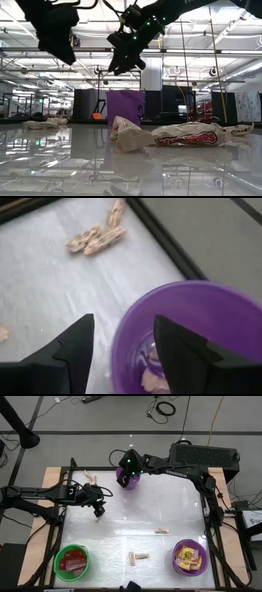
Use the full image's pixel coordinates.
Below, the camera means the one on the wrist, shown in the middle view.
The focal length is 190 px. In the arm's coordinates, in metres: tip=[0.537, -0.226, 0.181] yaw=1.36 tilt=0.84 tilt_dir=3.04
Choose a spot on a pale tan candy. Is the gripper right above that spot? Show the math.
Pale tan candy: pixel (152, 383)
Going straight down, the gripper lands at: (131, 361)
Offset right in the picture ≈ 0.026 m
Offset up in the picture ≈ -0.026 m
Picture right, in the arm's axes = (cos(yaw), sin(yaw)) = (cos(1.36), sin(1.36)) = (0.209, 0.978)
Picture up, in the arm's axes = (-sin(yaw), cos(yaw)) = (-0.978, 0.209)
Move = offset right × picture right + offset up × picture up = 0.026 × (0.209, 0.978) + (-0.026) × (-0.978, 0.209) = (0.031, 0.020) m
Goal = tip + move = (0.537, -0.226) + (0.031, 0.020) = (0.568, -0.206) m
Length of the move = √(0.031² + 0.020²) = 0.037 m
Lined up (within 0.02 m)? 0.037 ≥ 0.02, so no
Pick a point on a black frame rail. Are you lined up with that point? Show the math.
Black frame rail: pixel (159, 235)
Going straight down, the gripper lands at: (131, 361)
Offset right in the picture ≈ 0.061 m
Offset up in the picture ≈ 0.204 m
Picture right, in the arm's axes = (cos(yaw), sin(yaw)) = (cos(1.36), sin(1.36)) = (0.209, 0.978)
Picture up, in the arm's axes = (-sin(yaw), cos(yaw)) = (-0.978, 0.209)
Move = offset right × picture right + offset up × picture up = 0.061 × (0.209, 0.978) + 0.204 × (-0.978, 0.209) = (-0.187, 0.102) m
Goal = tip + move = (0.537, -0.226) + (-0.187, 0.102) = (0.350, -0.124) m
Length of the move = √((-0.187)² + 0.102²) = 0.213 m
Lined up (within 0.02 m)? 0.213 ≥ 0.02, so no
